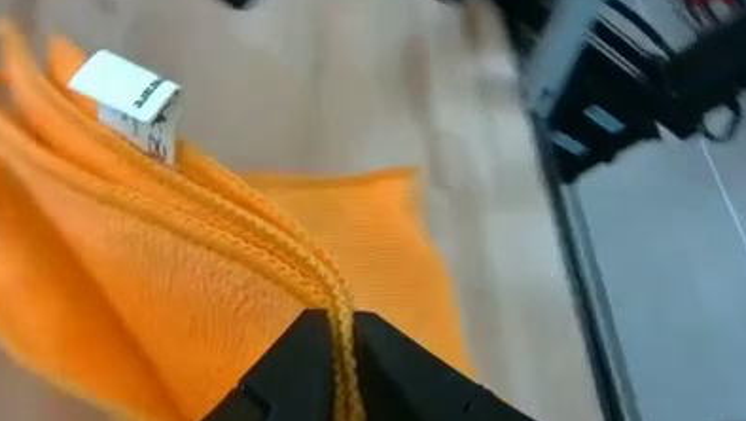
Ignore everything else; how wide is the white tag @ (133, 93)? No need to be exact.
13 millimeters
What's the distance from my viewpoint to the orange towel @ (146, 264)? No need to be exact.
119 millimeters
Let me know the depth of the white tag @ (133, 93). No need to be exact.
119 millimeters
